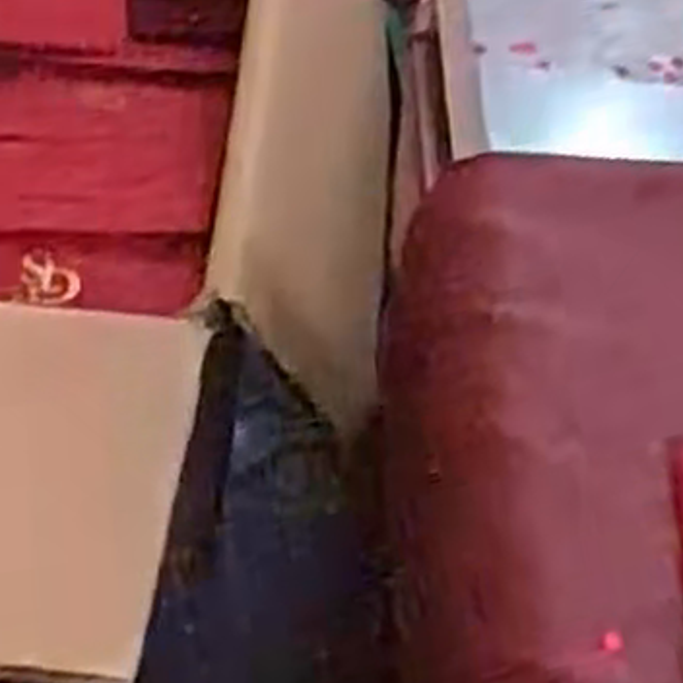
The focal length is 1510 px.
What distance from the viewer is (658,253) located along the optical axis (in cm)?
47.2

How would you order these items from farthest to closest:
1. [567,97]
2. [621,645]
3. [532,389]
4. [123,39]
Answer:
[123,39] > [567,97] > [532,389] > [621,645]

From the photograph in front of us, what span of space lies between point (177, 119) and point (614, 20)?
27.3 cm

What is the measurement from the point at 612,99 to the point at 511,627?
198 millimetres

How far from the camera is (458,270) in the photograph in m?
0.47

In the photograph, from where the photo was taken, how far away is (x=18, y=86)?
753 mm

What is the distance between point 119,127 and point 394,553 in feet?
1.22

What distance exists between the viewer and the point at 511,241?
0.47 m

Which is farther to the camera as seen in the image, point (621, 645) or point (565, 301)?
point (565, 301)

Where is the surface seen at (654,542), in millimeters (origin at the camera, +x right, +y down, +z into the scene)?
(85, 54, 416)

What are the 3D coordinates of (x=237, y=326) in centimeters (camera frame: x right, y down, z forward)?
(-4.1, -0.6, 60.1)

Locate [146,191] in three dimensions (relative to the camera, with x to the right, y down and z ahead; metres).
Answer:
(-0.090, -0.069, 0.694)

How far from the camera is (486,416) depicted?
447mm

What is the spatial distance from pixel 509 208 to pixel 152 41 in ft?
1.24

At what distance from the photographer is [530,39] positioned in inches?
20.97

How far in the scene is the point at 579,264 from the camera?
0.47m

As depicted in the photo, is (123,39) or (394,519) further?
(123,39)

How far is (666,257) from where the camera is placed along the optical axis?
47.1cm

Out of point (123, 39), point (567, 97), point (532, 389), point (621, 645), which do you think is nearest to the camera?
point (621, 645)

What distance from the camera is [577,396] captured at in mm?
446

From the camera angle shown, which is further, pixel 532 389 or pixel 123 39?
pixel 123 39

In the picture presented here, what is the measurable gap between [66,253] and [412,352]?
0.25 m
